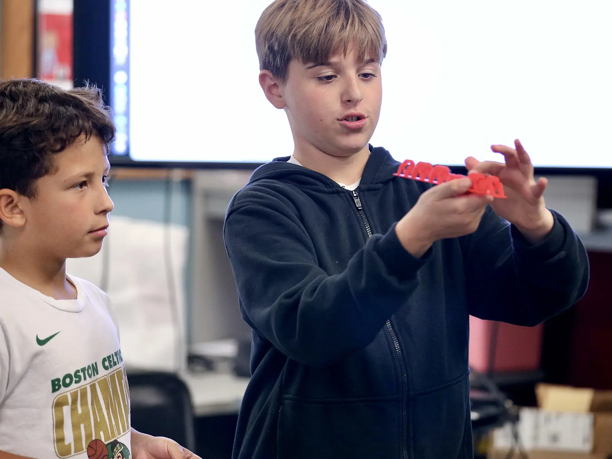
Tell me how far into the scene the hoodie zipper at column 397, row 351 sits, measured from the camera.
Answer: 1.493 m
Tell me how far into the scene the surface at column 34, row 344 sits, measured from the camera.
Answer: 1.445 m
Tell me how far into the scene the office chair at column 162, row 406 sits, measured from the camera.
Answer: 2.222 m
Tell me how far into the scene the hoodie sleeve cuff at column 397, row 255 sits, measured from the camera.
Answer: 1.314 m
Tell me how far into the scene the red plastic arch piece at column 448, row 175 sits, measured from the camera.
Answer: 1.364 m
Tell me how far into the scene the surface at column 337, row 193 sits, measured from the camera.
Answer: 1.561 m
